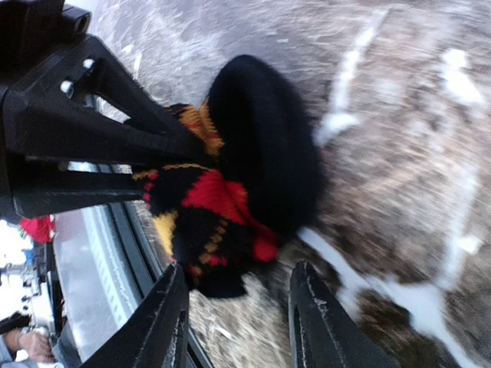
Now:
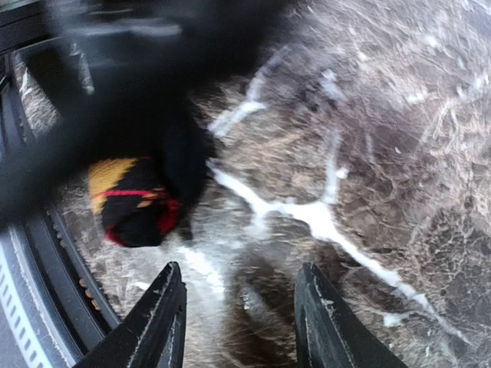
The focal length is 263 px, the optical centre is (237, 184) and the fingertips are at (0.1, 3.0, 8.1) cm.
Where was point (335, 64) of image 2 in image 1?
[460, 34]
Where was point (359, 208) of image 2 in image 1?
[485, 302]
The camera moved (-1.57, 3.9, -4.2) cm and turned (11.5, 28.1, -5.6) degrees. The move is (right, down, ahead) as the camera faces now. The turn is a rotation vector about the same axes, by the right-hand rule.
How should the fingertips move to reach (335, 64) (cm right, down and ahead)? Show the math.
In image 1: (460, 34)
Lens distortion: large, but it mostly cancels out here
Without the rotation = (460, 34) rotated by (-11.5, -28.1, 5.6) degrees = (293, 132)
Parallax in y = 132 - 64 = 68 px
Pixels from centre = 132 - 184 = -52 px
Depth = (focal length * move down - pixels from centre * move ahead) / parallax = (263 * 3.9 - (-52) * (-4.2)) / 68 = (1025.7 - 218.4) / 68 = 807.3 / 68 = 11.9 cm
Right of the camera: about 5.0 cm
Down from the camera: about -6.2 cm
Offset = (right, down, depth) - fingertips = (5.0, -6.2, 11.9) - (0.1, 3.0, 8.1) = (4.9, -9.2, 3.8) cm
Would the fingertips close on that exact spot? no
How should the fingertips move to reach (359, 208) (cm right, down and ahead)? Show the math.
In image 1: (485, 302)
Lens distortion: too large to triangulate
Depth by eye: about 10.6 cm
Right of the camera: about 5.3 cm
Down from the camera: about 1.0 cm
Offset = (right, down, depth) - fingertips = (5.3, 1.0, 10.6) - (0.1, 3.0, 8.1) = (5.2, -2.0, 2.5) cm
Would the fingertips close on that exact spot? no
